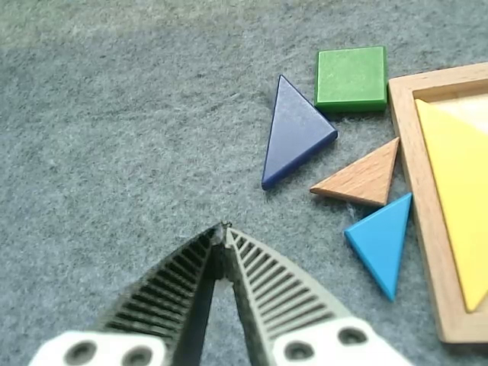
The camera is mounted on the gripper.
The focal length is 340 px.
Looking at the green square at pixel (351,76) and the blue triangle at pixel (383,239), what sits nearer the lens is the blue triangle.
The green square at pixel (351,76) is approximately 34 mm in width.
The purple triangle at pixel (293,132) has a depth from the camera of 173 mm.
